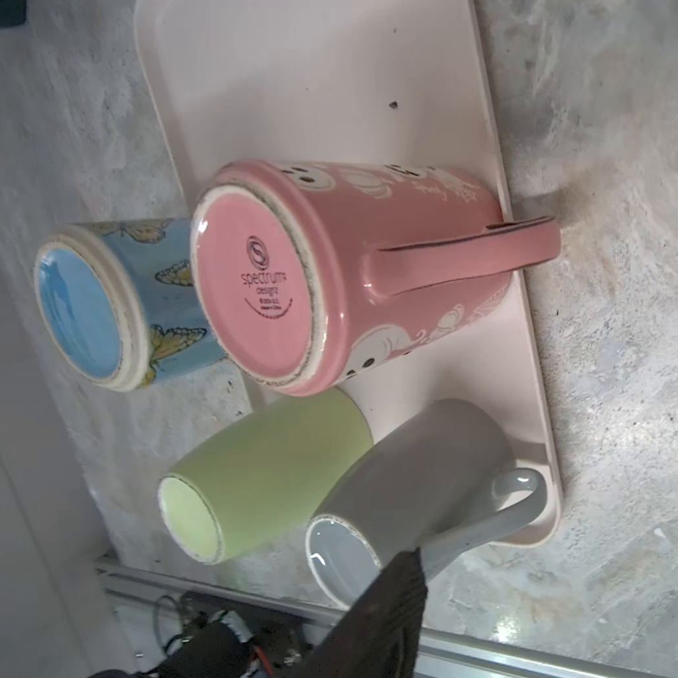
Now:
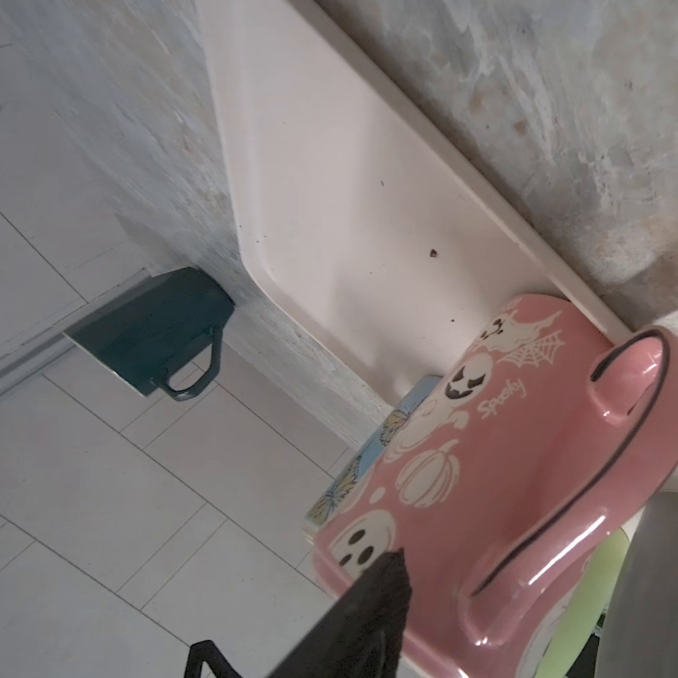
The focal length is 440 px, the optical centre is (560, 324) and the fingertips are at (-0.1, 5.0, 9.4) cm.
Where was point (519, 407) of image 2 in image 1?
[439, 200]
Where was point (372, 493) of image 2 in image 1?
[314, 163]
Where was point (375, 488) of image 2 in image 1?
[313, 164]
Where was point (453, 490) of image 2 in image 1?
[386, 198]
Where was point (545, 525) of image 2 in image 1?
[450, 242]
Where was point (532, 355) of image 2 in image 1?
[455, 189]
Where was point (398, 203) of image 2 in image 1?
[396, 51]
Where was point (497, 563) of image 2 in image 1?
[404, 245]
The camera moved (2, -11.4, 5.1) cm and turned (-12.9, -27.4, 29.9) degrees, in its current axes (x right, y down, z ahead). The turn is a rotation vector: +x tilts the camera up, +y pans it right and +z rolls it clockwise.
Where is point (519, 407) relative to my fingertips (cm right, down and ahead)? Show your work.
Match in image 1: (439, 200)
Lens distortion: small
Without the rotation = (439, 200) rotated by (12.9, 27.4, -29.9) degrees = (570, 123)
Shift in y = 123 - 407 = -284 px
Pixels from centre = 123 - 324 = -201 px
Depth = (focal length * move down - pixels from centre * move ahead) / shift = (440 * (-11.4) - (-201) * 5.1) / (-284) = (-5016 - (-1025.1)) / (-284) = -3990.9 / (-284) = 14.1 cm
Right of the camera ~ -1.3 cm
Down from the camera ~ 2.4 cm
Offset = (right, down, depth) - fingertips = (-1.3, 2.4, 14.1) - (-0.1, 5.0, 9.4) = (-1.2, -2.6, 4.7) cm
Between the fingers? no
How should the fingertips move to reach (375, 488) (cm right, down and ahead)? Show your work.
Match in image 1: (313, 164)
Lens distortion: small
Without the rotation = (313, 164) rotated by (12.9, 27.4, -29.9) degrees = (465, 168)
Shift in y = 168 - 488 = -320 px
Pixels from centre = 168 - 324 = -156 px
Depth = (focal length * move down - pixels from centre * move ahead) / shift = (440 * (-11.4) - (-156) * 5.1) / (-320) = (-5016 - (-795.6)) / (-320) = -4220.4 / (-320) = 13.2 cm
Right of the camera ~ -5.5 cm
Down from the camera ~ 4.5 cm
Offset = (right, down, depth) - fingertips = (-5.5, 4.5, 13.2) - (-0.1, 5.0, 9.4) = (-5.4, -0.5, 3.8) cm
Between the fingers? no
